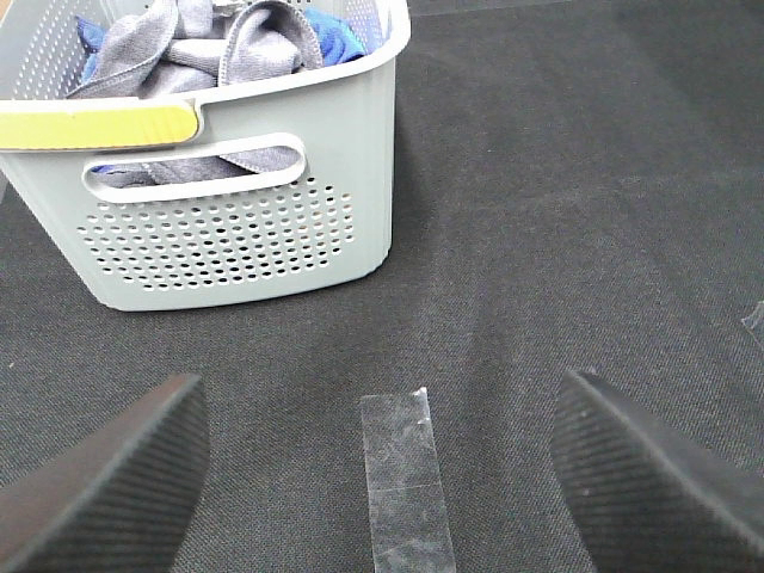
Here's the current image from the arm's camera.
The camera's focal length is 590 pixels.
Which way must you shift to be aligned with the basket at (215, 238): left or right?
The basket at (215, 238) is positioned to the gripper's left.
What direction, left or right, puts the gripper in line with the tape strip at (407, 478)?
From the hand's current position, the tape strip at (407, 478) is to the right.
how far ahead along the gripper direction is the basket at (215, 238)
The gripper's remaining advance to be level with the basket at (215, 238) is 10.1 in.
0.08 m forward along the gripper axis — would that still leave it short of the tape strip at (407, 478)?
Yes
